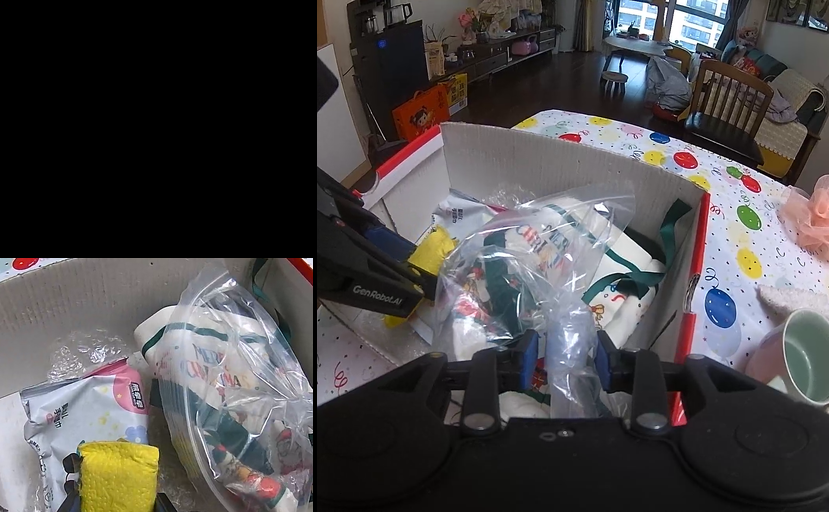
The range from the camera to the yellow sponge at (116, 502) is 0.125 metres.
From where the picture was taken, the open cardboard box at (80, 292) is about 0.198 metres away.
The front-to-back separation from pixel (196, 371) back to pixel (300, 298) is 0.048 metres.
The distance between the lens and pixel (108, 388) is 0.190 metres.
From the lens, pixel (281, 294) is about 0.243 metres away.
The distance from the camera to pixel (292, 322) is 0.242 metres.
